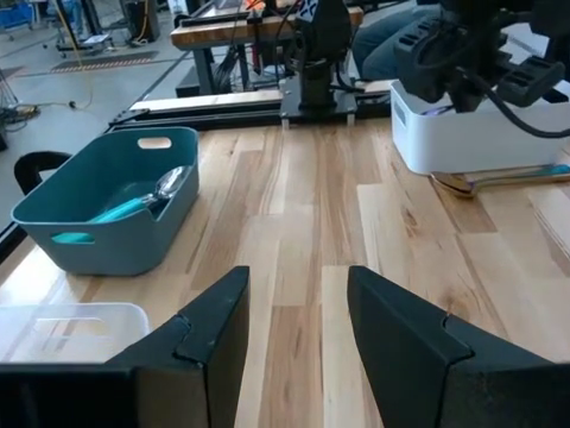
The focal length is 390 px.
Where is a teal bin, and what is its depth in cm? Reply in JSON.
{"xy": [112, 172], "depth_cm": 51.9}
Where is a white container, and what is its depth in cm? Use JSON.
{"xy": [464, 142], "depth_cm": 43.7}
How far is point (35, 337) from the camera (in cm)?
34.4
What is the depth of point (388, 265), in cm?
36.2
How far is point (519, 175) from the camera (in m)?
0.45
